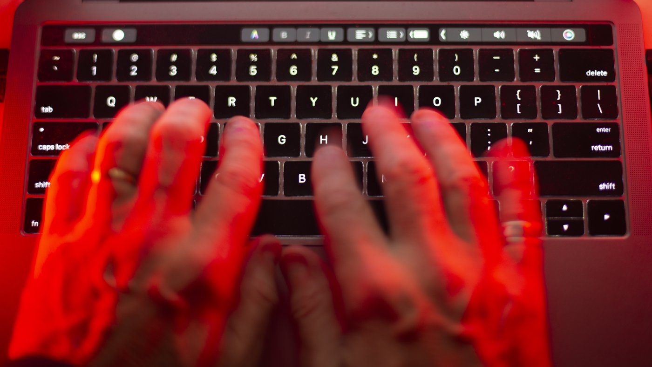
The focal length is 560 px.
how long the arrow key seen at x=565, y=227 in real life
around 0.7 inches
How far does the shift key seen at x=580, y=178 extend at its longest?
around 1.6 inches
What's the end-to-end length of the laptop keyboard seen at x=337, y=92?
around 10.9 inches
